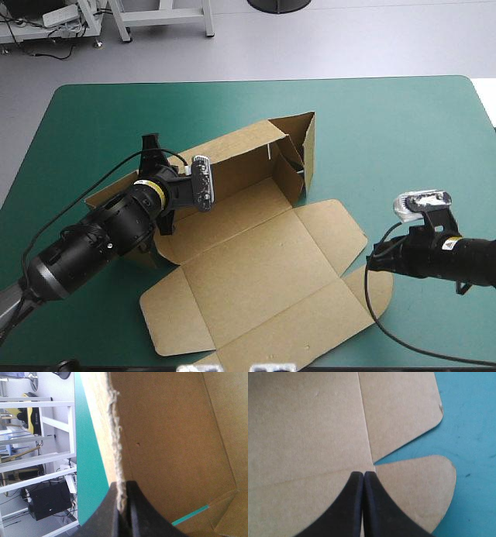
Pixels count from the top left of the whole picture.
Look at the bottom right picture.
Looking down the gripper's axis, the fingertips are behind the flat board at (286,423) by 199 mm.
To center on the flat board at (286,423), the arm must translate left.
